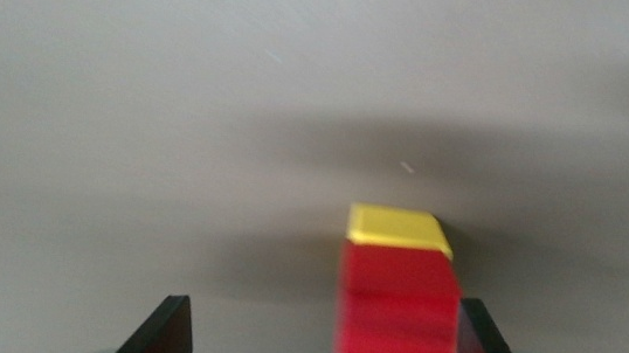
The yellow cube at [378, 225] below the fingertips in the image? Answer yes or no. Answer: No.
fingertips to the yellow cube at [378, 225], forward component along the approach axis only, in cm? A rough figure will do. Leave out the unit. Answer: 9
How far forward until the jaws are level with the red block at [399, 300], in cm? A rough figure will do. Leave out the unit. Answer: 2
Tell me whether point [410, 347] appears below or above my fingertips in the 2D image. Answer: Below.
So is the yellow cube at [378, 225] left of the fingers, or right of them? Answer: right
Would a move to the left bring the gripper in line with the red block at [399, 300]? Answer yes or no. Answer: No.
